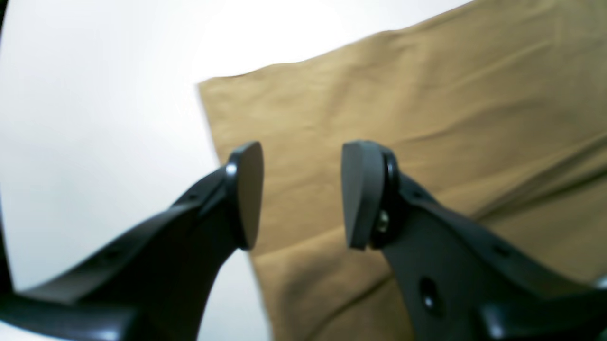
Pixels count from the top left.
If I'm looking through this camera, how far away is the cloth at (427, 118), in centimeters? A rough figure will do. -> It's 22 cm away.
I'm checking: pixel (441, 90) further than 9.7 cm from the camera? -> Yes.
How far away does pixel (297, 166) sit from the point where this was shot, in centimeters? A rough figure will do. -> 23 cm, roughly.
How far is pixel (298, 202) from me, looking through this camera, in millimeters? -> The camera is 221 mm from pixel (298, 202).
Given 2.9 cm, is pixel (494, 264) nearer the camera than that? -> No.
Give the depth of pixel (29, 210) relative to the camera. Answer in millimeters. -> 261 mm from the camera.
